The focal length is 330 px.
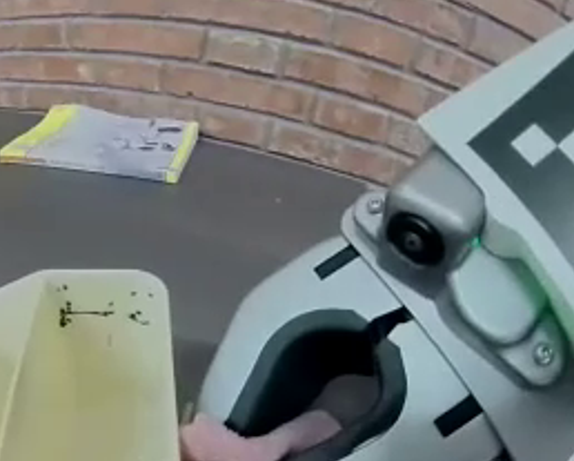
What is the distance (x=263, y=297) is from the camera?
0.410ft

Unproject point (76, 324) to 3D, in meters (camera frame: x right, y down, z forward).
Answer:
(-0.091, 0.039, 0.124)

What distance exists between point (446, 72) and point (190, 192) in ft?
1.38

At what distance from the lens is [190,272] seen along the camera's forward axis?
29.1 centimetres

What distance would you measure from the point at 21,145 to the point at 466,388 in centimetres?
55.3

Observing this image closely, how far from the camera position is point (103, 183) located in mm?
381

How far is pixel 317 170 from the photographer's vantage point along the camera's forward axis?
0.58m

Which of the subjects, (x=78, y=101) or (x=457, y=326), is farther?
(x=78, y=101)

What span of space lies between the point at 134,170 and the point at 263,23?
29.6 cm

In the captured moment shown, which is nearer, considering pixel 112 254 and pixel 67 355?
pixel 67 355

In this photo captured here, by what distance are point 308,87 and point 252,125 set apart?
10.7cm

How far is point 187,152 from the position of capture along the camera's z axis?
1.615ft

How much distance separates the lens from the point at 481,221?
8.8cm

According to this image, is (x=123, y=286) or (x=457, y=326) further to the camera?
(x=123, y=286)

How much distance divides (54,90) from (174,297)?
1.797 feet

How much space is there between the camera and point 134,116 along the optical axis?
563mm

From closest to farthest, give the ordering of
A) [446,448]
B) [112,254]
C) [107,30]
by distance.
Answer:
[446,448]
[112,254]
[107,30]

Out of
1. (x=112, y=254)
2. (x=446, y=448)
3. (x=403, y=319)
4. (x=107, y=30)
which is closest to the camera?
(x=446, y=448)

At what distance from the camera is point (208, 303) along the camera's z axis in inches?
10.47

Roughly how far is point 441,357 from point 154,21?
59.2 cm

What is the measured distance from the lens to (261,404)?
106 millimetres

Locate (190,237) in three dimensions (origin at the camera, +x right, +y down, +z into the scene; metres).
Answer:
(-0.097, 0.005, 0.334)

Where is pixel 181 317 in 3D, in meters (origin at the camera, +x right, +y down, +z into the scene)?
(-0.080, 0.067, 0.245)
